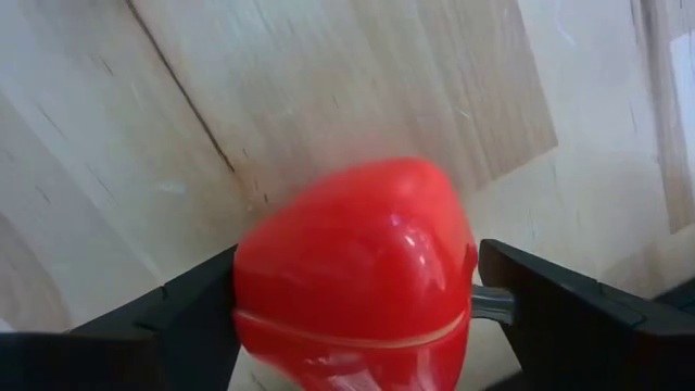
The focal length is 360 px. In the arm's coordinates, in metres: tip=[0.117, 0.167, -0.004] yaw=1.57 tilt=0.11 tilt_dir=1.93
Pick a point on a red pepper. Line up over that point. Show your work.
Red pepper: at (353, 272)
Spot straight below the gripper: (381, 254)
Offset right in the image ≈ -0.013 m
Offset up in the image ≈ 0.014 m, ignoring height (the point only appears below the landing spot because of the viewpoint)
Image right, in the arm's axes = (cos(yaw), sin(yaw)) = (cos(1.57), sin(1.57)) = (0.001, 1.000)
Image up, in the arm's axes = (-sin(yaw), cos(yaw)) = (-1.000, 0.001)
Move = offset right · image right + offset up · image up = -0.013 · (0.001, 1.000) + 0.014 · (-1.000, 0.001) = (-0.014, -0.013) m
New position = tip + move = (0.117, 0.167) + (-0.014, -0.013) = (0.103, 0.154) m
Distance to move = √((-0.014)² + (-0.013)²) = 0.019 m
Lined up before the move (within 0.02 m)? 0.019 < 0.02, so yes
